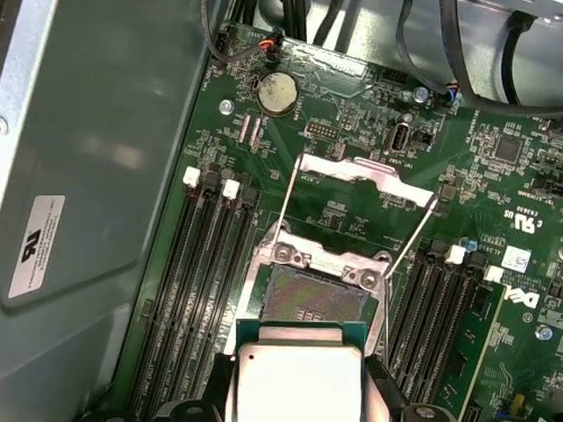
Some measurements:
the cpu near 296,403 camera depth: 0.145 m
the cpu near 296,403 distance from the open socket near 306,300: 0.091 m
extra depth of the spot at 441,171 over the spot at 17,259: 0.116 m
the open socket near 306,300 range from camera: 0.234 m
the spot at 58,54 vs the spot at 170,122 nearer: the spot at 58,54
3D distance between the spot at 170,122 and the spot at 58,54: 0.104 m
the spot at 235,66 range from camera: 0.237 m
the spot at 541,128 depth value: 0.233 m
